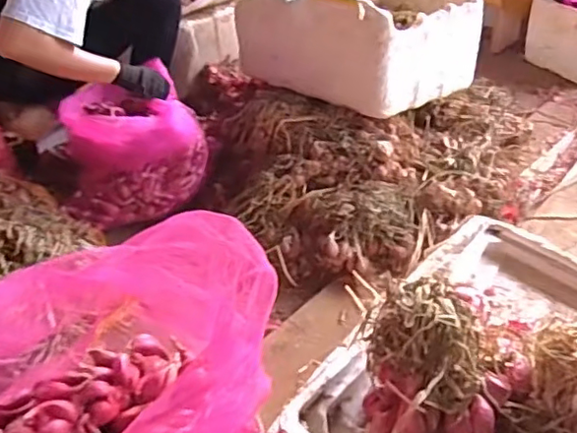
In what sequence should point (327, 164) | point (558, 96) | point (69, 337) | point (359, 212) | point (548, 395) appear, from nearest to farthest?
point (548, 395)
point (69, 337)
point (359, 212)
point (327, 164)
point (558, 96)

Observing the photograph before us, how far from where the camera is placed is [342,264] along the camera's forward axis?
4.069ft

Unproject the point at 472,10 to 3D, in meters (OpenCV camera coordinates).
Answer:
(0.488, -0.552, 1.470)

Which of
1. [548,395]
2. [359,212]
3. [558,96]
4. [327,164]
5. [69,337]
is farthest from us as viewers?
[558,96]

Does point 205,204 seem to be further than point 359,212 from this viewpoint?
Yes

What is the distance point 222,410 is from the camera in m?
0.511

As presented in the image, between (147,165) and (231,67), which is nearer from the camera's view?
(147,165)

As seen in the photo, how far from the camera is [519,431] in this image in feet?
1.541

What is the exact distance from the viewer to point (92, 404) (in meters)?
0.621

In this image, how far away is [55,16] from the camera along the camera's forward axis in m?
1.244

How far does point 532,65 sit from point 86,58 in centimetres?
158.9

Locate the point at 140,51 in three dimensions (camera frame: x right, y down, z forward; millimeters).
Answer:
(-374, -431, 1576)

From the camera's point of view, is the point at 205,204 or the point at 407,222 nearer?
the point at 407,222

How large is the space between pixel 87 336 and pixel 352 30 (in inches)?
33.32

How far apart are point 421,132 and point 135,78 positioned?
2.366 ft

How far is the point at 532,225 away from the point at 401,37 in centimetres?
54.8

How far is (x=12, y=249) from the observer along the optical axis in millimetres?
1205

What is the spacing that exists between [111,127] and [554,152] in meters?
1.171

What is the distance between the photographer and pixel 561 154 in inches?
61.84

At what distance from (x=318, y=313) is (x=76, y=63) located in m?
0.737

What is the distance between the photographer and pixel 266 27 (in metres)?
1.584

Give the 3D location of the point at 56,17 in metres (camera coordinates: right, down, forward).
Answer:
(-0.456, -0.404, 1.247)

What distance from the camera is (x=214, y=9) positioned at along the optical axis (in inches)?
71.10
